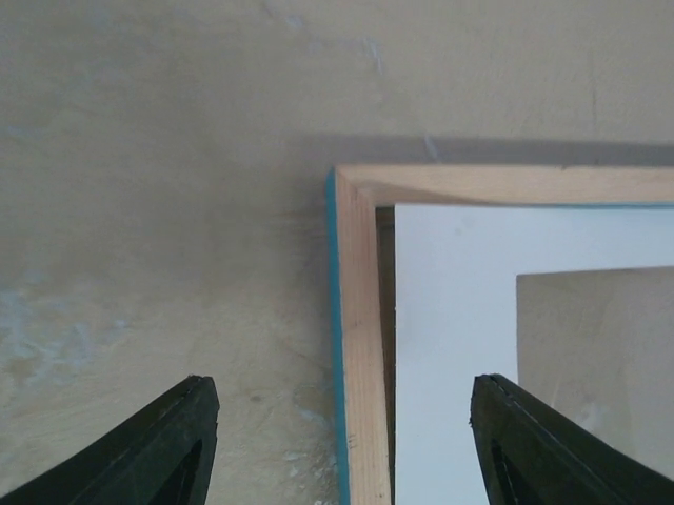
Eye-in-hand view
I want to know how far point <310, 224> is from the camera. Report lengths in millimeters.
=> Depth: 161 mm.
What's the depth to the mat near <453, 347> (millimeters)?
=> About 157 mm.
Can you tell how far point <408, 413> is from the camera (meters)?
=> Roughly 0.152 m from the viewpoint.
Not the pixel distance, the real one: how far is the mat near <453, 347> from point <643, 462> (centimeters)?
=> About 10.4 cm apart.
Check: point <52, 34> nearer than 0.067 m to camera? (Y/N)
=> N
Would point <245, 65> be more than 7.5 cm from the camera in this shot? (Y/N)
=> Y
